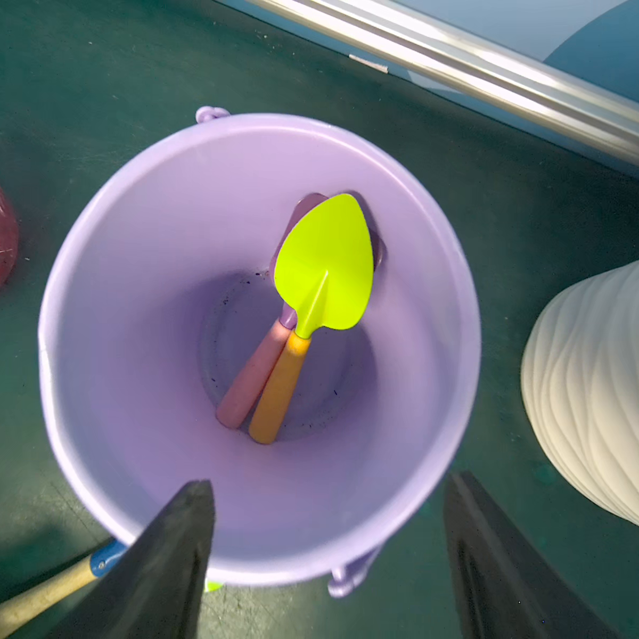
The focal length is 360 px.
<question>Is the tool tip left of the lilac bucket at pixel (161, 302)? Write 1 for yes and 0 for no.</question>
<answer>0</answer>
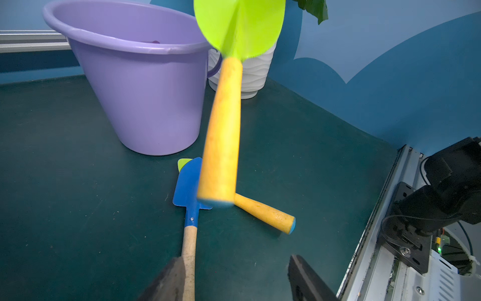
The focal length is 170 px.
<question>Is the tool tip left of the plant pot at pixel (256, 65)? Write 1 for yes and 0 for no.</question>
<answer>1</answer>
